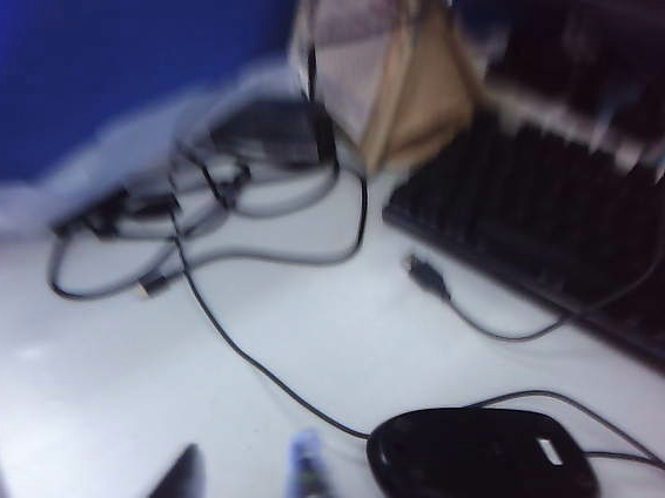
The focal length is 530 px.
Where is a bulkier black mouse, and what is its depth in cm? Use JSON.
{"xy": [451, 466], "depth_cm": 23.9}
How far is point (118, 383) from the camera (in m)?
0.34
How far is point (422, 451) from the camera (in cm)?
24.4
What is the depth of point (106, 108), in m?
0.47
